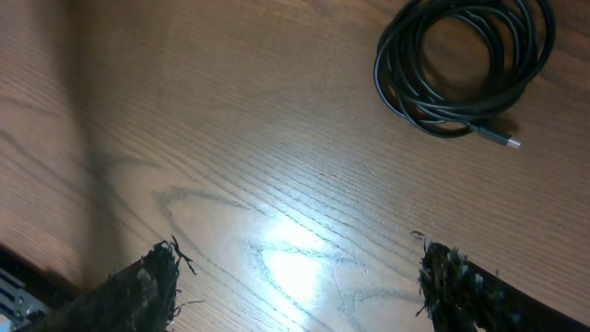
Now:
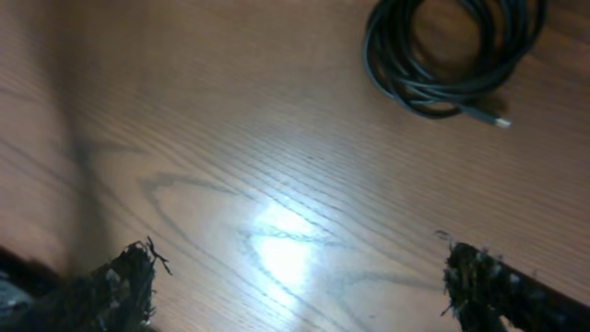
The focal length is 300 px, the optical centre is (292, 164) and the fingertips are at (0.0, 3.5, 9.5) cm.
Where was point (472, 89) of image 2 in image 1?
[483, 110]
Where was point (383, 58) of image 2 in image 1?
[394, 79]
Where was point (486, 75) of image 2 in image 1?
[496, 96]
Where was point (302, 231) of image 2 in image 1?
[313, 247]
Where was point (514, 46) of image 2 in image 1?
[524, 68]
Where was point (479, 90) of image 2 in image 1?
[490, 111]
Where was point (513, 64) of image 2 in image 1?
[523, 85]
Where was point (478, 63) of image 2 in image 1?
[488, 84]
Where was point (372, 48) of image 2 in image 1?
[383, 68]
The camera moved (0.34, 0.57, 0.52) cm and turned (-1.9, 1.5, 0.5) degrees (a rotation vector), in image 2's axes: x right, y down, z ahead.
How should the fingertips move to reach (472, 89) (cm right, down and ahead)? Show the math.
In image 1: (483, 110)
Lens distortion: small
With the camera's turn undone = (483, 110) rotated by (1.9, -1.5, -0.5) degrees = (473, 99)
Parallax in y = 99 - 89 = 10 px
Pixels from centre = 99 - 164 = -65 px
Depth = (focal length × move down - pixels from centre × move ahead) / parallax = (300 × 0.57 - (-65) × 0.52) / 10 = (171 - (-33.8)) / 10 = 204.8 / 10 = 20.5 cm
Right of the camera ≈ 12.5 cm
Down from the camera ≈ -5.1 cm
From the fingertips = (right, down, depth) - fingertips = (12.5, -5.1, 20.5) - (0.0, 3.5, 9.5) = (12.5, -8.6, 11.0) cm
Would the fingertips close on that exact spot? no
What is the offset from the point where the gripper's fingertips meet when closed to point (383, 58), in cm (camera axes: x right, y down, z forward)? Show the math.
In image 1: (394, 79)
Lens distortion: small
With the camera's turn undone = (394, 79) rotated by (1.9, -1.5, -0.5) degrees = (385, 68)
Parallax in y = 68 - 58 = 10 px
Pixels from centre = 68 - 164 = -96 px
Depth = (focal length × move down - pixels from centre × move ahead) / parallax = (300 × 0.57 - (-96) × 0.52) / 10 = (171 - (-49.92)) / 10 = 220.92 / 10 = 22.1 cm
Right of the camera = (x - centre x) × depth / focal length = (383 - 292) × 22.1 / 300 = 6.7 cm
Down from the camera = (y - centre y) × depth / focal length = (58 - 164) × 22.1 / 300 = -7.8 cm
From the fingertips = (right, down, depth) - fingertips = (6.7, -7.8, 22.1) - (0.0, 3.5, 9.5) = (6.7, -11.3, 12.6) cm
Would the fingertips close on that exact spot? no
